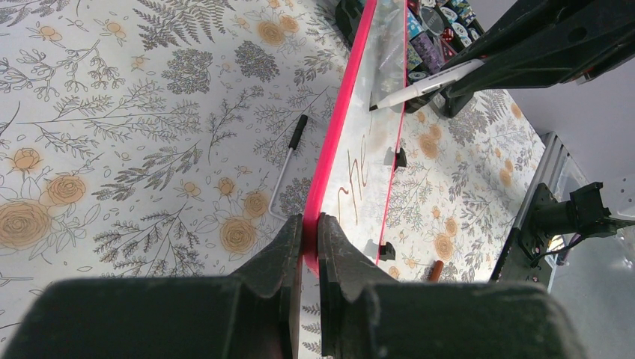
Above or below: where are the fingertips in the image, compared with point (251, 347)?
above
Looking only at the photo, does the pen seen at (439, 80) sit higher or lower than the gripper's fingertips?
higher
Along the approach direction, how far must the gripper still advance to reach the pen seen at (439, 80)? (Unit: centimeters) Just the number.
12
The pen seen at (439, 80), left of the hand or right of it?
right
